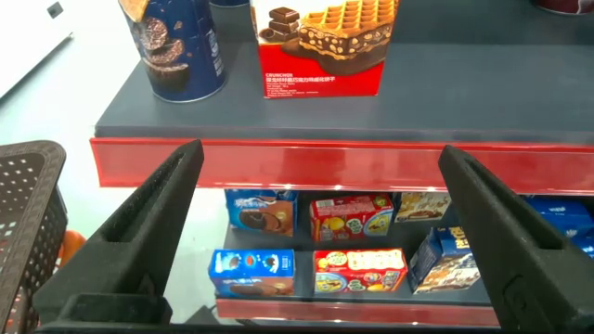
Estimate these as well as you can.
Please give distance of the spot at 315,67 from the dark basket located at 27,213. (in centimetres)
26.7

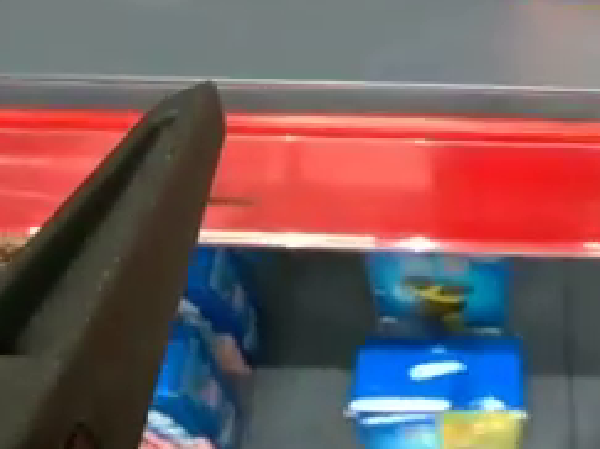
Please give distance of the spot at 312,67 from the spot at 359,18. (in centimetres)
2.3

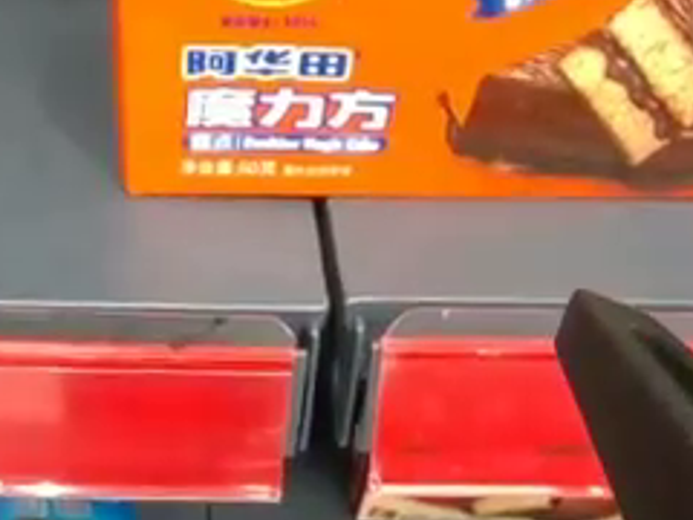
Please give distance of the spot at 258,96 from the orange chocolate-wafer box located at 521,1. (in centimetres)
5.9

